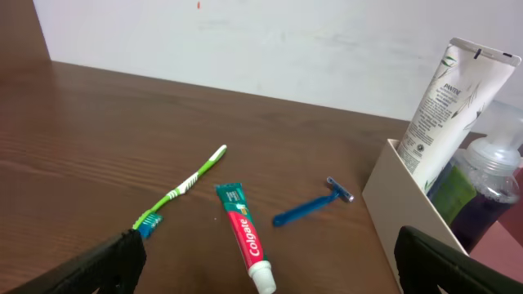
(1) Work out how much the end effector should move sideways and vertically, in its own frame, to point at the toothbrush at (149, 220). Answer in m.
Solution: left 0.119 / down 0.118
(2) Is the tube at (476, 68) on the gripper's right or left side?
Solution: right
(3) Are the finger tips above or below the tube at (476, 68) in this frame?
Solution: below
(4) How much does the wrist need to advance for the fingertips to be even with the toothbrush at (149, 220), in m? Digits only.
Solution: 0.144
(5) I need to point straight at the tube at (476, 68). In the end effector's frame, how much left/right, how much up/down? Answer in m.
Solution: right 0.191 / up 0.033
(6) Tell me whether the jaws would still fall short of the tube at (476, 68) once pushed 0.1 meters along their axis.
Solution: yep
